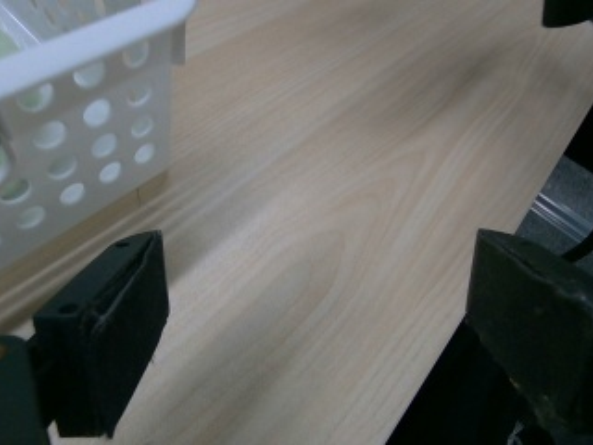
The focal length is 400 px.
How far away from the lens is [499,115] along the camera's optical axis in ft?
0.852

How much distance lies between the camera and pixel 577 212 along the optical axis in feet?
3.872

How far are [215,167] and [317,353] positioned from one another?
93 mm

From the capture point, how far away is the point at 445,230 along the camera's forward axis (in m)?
0.197

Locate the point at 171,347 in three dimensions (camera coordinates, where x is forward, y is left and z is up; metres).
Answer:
(0.139, 0.044, -0.044)

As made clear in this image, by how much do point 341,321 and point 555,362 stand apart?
0.094m

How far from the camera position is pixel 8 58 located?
0.273ft

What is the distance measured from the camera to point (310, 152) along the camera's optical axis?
0.666 feet

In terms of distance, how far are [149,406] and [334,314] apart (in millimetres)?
74

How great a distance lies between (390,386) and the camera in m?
0.150

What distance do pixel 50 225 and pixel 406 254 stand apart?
5.70 inches

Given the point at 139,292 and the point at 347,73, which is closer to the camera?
the point at 139,292

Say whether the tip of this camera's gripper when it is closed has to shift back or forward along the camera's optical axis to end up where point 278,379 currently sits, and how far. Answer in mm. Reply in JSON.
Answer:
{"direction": "forward", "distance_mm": 28}

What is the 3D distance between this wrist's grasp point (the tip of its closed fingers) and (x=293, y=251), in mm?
58

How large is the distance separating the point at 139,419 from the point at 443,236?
0.150 meters

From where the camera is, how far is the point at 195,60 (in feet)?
0.716

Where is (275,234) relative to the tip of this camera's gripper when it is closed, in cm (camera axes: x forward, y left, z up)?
(5.9, 1.6, 0.2)

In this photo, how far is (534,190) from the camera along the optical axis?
0.230 metres

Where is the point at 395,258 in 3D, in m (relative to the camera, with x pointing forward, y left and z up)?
(0.181, -0.044, -0.016)

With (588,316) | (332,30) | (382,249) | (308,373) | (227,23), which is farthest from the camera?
(332,30)

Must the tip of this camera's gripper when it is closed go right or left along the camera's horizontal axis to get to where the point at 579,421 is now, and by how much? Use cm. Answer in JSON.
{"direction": "right", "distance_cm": 3.9}

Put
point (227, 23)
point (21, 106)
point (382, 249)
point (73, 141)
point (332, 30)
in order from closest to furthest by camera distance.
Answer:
point (21, 106) → point (73, 141) → point (382, 249) → point (227, 23) → point (332, 30)

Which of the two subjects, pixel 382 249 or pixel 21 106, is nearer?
pixel 21 106

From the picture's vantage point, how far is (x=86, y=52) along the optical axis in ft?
0.294

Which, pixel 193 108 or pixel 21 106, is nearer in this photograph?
pixel 21 106

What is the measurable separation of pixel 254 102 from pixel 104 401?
0.176 m

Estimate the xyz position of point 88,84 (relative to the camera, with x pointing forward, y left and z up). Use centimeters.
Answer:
(10.5, 5.6, 3.7)
